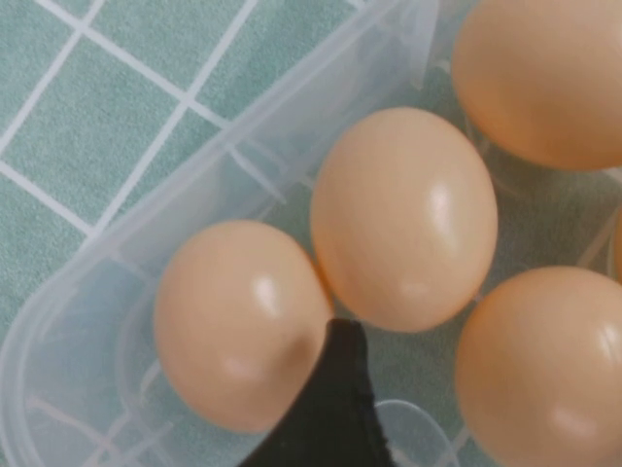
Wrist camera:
### Report the depth value at pixel (466, 151). Roughly is fine. Reply in plain English.
Along the camera's viewing axis, pixel (466, 151) is 137 mm out.

### How much is the distance from pixel (536, 76) to pixel (54, 446)? Roughly is fine. Reply in plain English.
The segment joining pixel (536, 76) and pixel (54, 446) has a length of 172 mm.

### What's the distance from my viewpoint to pixel (486, 39)? Roughly is fine. Reply in plain English.
The range from the camera to pixel (486, 39) is 137 mm.

### Can you tell how much farther the camera is from pixel (54, 446) than from pixel (536, 76)? Roughly is fine. Reply in plain English.
The camera's distance to pixel (54, 446) is greater than its distance to pixel (536, 76) by 54 mm.

### Distance between pixel (466, 151) and pixel (486, 39) please
Roughly is fine. Reply in plain English.
The distance of pixel (466, 151) from pixel (486, 39) is about 26 mm.

### I'd like the distance from the camera to pixel (248, 22). Roughly is fine. Reply in plain English.
Pixel (248, 22) appears at a camera distance of 186 mm.

### depth of pixel (212, 426)
Roughly is fine. Reply in plain English.
Seen from the camera, pixel (212, 426) lies at a depth of 177 mm.

